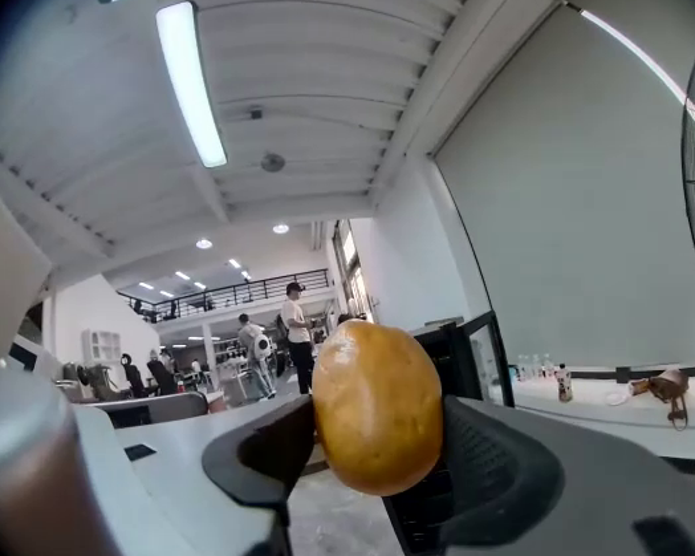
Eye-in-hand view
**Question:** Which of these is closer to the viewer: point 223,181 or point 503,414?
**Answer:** Point 503,414

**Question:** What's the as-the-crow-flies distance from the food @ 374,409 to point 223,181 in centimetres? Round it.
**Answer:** About 278 centimetres

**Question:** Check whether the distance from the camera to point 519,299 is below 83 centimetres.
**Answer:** No

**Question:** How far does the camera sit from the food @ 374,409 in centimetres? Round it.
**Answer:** About 7 centimetres

